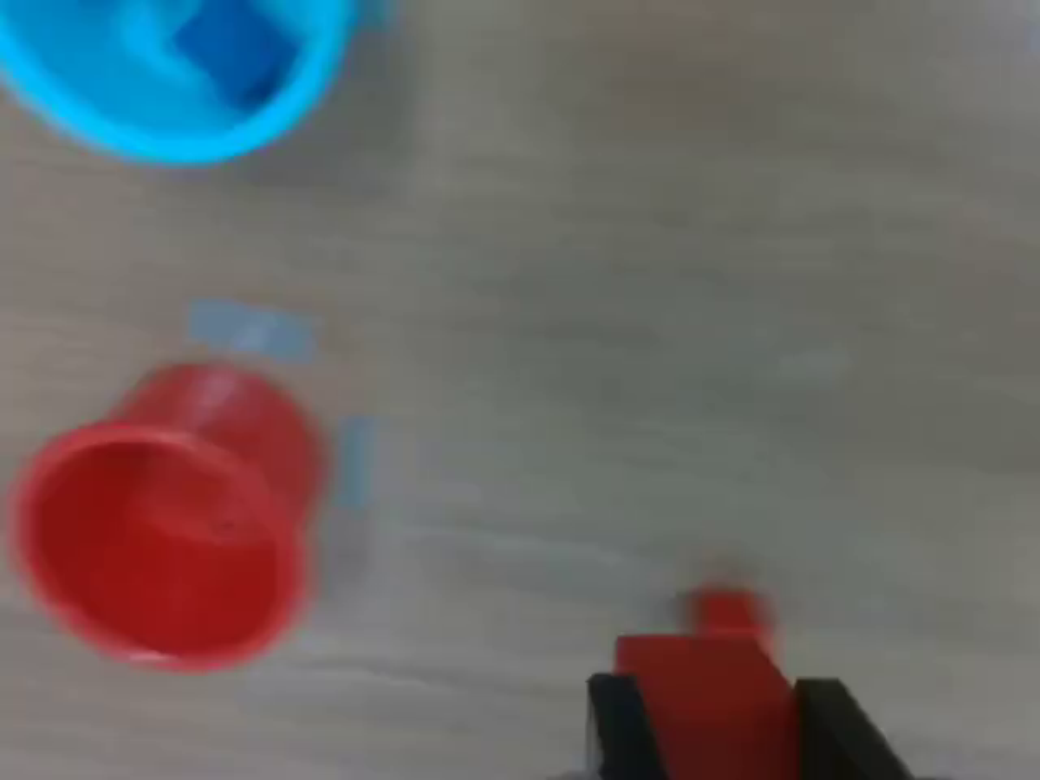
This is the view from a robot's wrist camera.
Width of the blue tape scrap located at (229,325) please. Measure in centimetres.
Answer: 1.8 centimetres
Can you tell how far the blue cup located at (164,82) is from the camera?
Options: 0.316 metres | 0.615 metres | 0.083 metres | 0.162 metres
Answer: 0.316 metres
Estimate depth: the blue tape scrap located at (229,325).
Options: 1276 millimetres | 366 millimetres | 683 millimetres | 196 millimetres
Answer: 366 millimetres
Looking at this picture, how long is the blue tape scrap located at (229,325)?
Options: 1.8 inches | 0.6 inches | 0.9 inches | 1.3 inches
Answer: 1.8 inches
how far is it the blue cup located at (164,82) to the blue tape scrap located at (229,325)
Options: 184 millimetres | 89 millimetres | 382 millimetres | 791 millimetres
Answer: 89 millimetres
